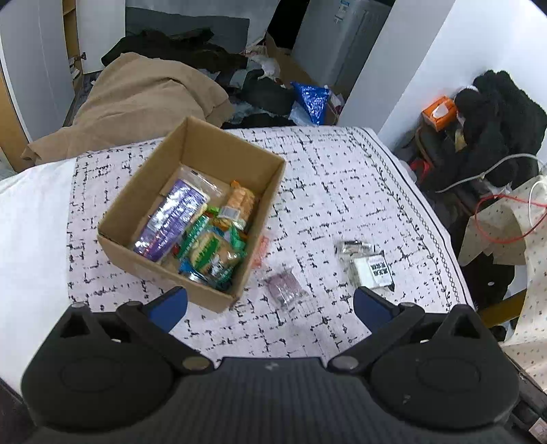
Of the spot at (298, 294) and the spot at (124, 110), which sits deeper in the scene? spot at (124, 110)
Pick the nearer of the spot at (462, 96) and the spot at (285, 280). spot at (285, 280)
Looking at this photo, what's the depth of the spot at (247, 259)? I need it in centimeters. 25.4
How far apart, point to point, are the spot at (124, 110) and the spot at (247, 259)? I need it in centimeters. 49.9
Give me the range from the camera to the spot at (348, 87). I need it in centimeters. 122.0
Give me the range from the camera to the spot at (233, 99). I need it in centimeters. 122.3
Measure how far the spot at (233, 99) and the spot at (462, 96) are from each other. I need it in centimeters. 109.3
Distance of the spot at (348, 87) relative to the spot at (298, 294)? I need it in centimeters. 130.8
